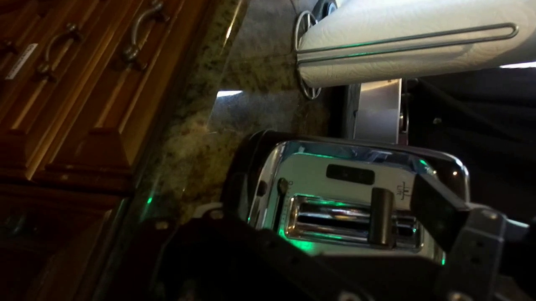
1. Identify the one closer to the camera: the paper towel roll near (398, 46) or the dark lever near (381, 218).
the dark lever
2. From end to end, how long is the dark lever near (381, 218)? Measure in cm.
around 3.9 cm
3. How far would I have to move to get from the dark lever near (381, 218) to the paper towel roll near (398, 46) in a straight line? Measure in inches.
around 9.3 in
